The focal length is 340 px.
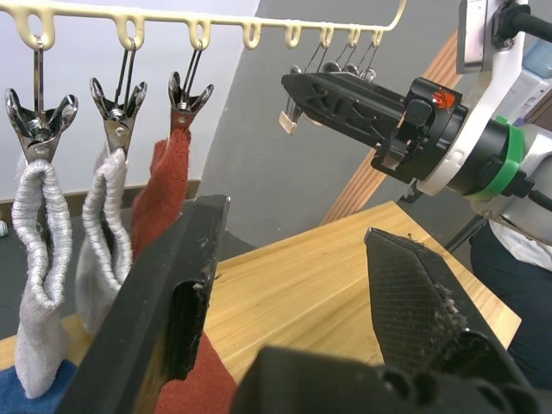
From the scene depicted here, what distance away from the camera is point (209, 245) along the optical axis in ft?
0.228

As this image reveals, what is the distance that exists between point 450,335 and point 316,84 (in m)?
0.156

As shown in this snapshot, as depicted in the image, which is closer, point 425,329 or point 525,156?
point 425,329

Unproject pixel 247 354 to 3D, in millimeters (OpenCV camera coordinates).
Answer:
(-28, 144, 327)

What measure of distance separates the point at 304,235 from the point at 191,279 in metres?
0.413

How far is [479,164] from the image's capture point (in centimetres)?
18.8

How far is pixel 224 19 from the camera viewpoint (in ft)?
0.563

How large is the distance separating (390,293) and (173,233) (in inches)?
2.11

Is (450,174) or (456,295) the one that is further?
(450,174)

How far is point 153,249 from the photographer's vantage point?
6.9 cm

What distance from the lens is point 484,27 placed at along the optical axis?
15.9 centimetres

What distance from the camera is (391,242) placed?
0.088 metres

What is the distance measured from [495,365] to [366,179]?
22.77 inches

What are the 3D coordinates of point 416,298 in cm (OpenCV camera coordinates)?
(3.0, 2.0, 7.2)

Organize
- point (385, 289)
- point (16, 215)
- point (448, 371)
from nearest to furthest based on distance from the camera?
1. point (448, 371)
2. point (385, 289)
3. point (16, 215)

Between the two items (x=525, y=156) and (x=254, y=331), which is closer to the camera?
(x=525, y=156)

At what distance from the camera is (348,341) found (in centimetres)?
35.5

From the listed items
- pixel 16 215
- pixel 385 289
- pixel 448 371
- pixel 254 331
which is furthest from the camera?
pixel 254 331

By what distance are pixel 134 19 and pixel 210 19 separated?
36 mm

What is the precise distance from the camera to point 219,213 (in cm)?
8.0

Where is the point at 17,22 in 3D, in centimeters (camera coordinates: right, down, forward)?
(-9.7, -6.9, 12.5)

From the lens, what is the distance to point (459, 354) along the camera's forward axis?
61mm

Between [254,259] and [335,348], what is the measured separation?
143 millimetres
